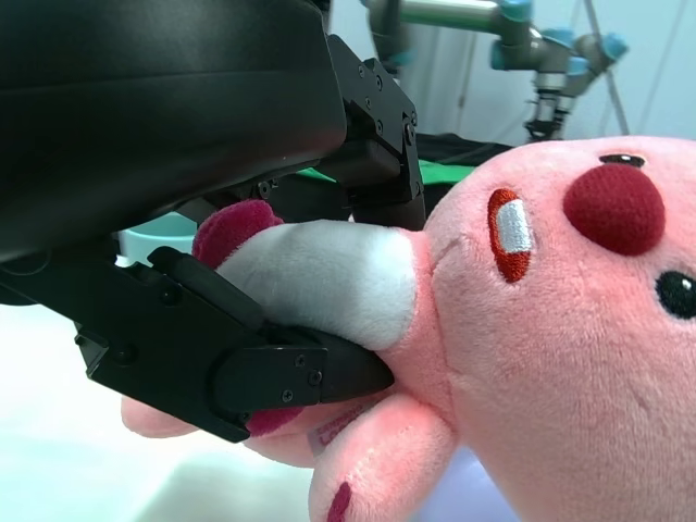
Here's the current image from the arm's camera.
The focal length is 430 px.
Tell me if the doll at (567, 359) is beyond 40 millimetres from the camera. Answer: yes
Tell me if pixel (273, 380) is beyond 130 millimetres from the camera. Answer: no
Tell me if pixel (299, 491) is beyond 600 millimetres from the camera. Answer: no
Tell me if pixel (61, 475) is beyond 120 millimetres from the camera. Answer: yes
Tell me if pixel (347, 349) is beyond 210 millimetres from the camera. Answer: no
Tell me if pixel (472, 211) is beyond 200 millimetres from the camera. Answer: no
